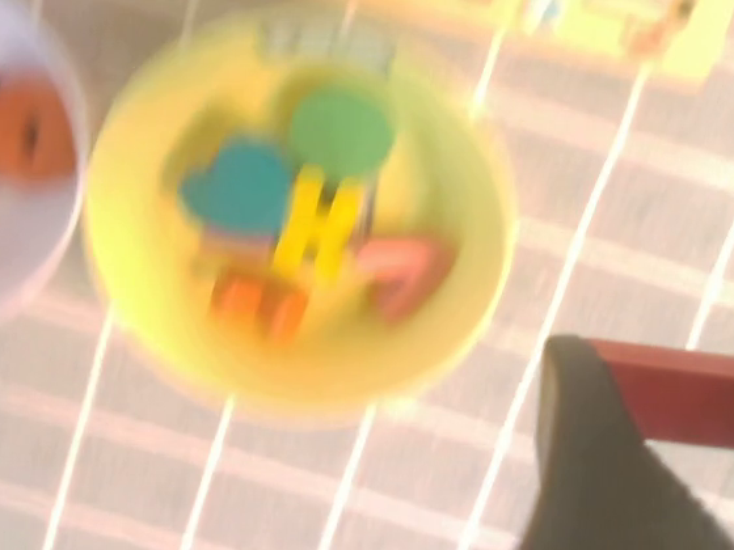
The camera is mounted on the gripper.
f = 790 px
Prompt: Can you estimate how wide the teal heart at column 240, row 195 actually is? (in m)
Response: ~0.031 m.

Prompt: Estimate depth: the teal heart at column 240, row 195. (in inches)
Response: ~9.6 in.

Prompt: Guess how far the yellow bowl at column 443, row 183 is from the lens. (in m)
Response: ~0.262 m.

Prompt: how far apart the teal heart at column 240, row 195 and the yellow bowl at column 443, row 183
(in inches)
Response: ~2.6 in.

